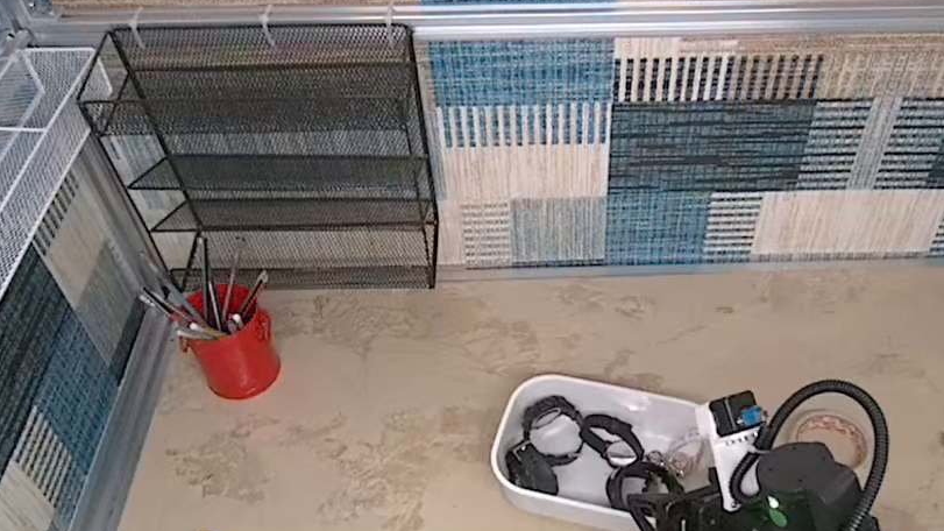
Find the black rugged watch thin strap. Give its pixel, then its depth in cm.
(553, 426), 106.8 cm
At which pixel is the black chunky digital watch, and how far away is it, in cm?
(527, 468), 96.2 cm
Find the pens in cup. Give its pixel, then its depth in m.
(205, 314), 1.068 m
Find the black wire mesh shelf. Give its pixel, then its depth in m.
(282, 154), 1.121 m
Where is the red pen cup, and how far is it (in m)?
(243, 363), 1.103 m
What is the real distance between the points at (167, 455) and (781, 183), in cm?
84.8
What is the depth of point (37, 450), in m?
0.988
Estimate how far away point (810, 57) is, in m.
1.033
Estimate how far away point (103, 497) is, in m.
1.054
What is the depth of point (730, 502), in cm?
72.1
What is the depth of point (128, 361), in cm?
120.6
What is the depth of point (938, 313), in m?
1.193
